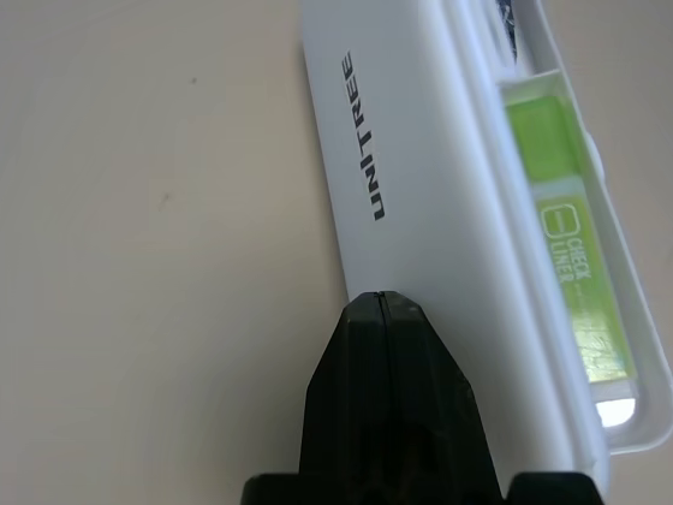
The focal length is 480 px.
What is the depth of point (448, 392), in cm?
7.9
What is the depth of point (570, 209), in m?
0.164
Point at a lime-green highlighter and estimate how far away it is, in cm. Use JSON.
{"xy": [548, 135], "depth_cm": 17.2}
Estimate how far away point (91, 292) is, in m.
0.204
